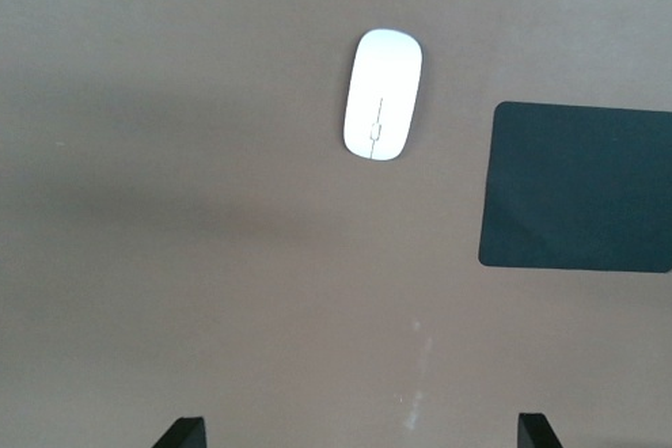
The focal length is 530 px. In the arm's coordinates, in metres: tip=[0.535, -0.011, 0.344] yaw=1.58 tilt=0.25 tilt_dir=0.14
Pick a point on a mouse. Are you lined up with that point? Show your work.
Mouse: at (386, 73)
Spot straight below the gripper: (373, 170)
Gap right in the picture ≈ 0.014 m
Gap up in the picture ≈ 0.089 m
Picture right, in the arm's axes = (cos(yaw), sin(yaw)) = (cos(1.58), sin(1.58)) = (-0.009, 1.000)
Picture up, in the arm's axes = (-sin(yaw), cos(yaw)) = (-1.000, -0.009)
Move = gap right × picture right + gap up × picture up = 0.014 × (-0.009, 1.000) + 0.089 × (-1.000, -0.009) = (-0.089, 0.013) m
New position = tip + move = (0.535, -0.011) + (-0.089, 0.013) = (0.446, 0.002) m
Length of the move = √((-0.089)² + 0.013²) = 0.090 m
Lined up (within 0.02 m)? 0.090 ≥ 0.02, so no
